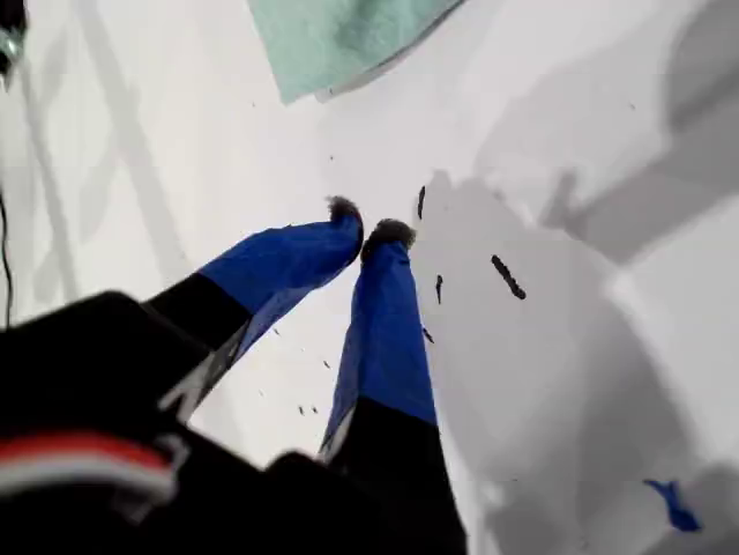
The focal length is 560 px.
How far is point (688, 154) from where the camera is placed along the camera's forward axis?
12.2 centimetres

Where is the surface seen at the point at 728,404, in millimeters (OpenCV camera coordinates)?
(79, 28, 125)

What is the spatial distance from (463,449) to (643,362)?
0.062 meters

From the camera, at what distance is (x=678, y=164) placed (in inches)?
4.88

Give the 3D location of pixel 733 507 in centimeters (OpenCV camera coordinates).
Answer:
(8.3, 5.2, 12.8)

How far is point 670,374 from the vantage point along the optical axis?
13.1 centimetres

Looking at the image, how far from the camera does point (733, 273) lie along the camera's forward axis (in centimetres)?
12.0

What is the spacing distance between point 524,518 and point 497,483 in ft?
0.038

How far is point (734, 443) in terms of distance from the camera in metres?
0.125

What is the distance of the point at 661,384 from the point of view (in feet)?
0.436

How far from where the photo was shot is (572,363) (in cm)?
14.7

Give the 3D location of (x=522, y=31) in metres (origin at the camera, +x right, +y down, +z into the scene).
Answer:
(0.039, -0.061, 0.141)

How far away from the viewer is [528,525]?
0.162 metres

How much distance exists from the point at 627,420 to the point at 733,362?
0.028m

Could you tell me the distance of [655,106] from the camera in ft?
0.410

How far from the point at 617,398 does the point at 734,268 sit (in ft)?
0.134

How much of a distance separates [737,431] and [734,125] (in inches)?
2.56
